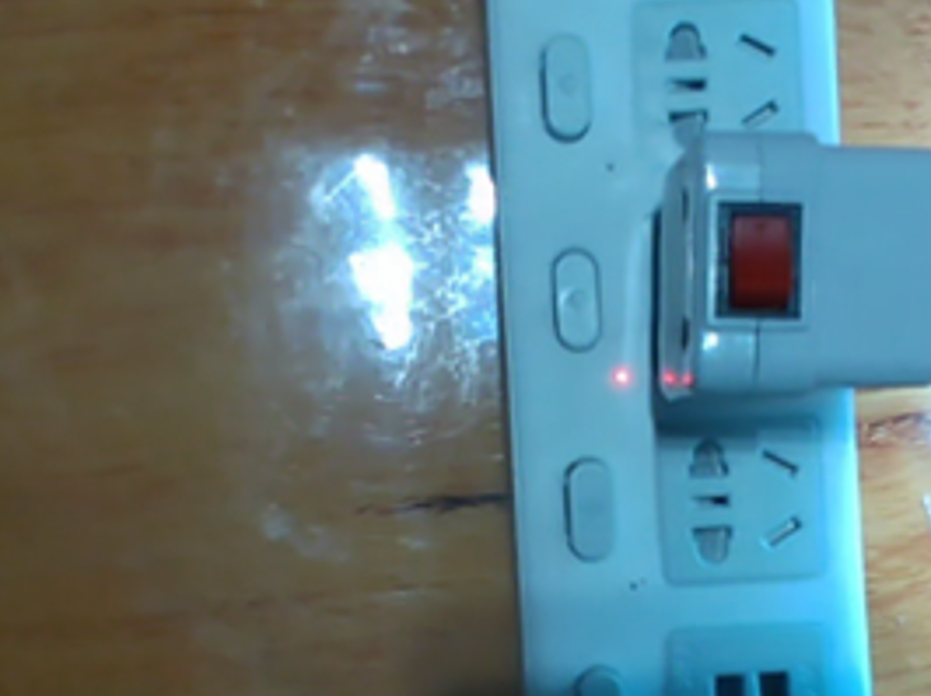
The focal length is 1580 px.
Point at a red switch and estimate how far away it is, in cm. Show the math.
Pixel: (764, 243)
Endpoints: (761, 215), (761, 313)
Size in pixels = 313 - 215 = 98 px
Real size ≈ 1.6 cm
Distance = focal length * real size / size in pixels = 1580 * 1.6 / 98 = 25.8 cm
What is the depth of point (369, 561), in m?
0.35
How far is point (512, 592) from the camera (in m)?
0.35
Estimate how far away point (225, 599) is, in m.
0.35
